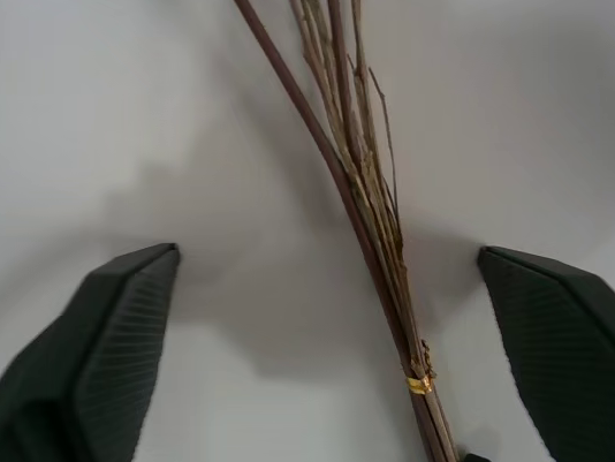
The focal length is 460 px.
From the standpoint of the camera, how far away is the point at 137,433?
0.254 feet

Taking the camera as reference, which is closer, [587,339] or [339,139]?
[587,339]

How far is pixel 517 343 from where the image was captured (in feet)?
0.29

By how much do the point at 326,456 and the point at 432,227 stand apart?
63 mm

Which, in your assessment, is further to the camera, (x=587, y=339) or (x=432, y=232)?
(x=432, y=232)

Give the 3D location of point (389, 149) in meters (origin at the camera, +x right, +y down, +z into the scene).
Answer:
(0.018, -0.018, 0.102)

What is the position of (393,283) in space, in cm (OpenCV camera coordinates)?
(1.9, 1.2, 10.4)

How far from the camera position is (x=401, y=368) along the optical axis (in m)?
0.11

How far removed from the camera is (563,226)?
0.342ft

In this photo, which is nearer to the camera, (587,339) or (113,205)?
(587,339)

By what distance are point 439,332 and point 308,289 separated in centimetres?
3.2

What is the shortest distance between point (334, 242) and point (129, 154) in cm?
5.3

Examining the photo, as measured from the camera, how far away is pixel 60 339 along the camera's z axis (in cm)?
6.3

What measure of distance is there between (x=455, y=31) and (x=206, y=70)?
0.06 metres

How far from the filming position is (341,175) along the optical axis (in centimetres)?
10.0

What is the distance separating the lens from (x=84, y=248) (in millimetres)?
111

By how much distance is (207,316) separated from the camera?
0.366 ft

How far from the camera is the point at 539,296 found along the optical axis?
8.0cm

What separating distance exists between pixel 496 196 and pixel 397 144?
25mm

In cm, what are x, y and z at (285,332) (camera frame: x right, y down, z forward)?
(-0.5, 2.5, 11.1)
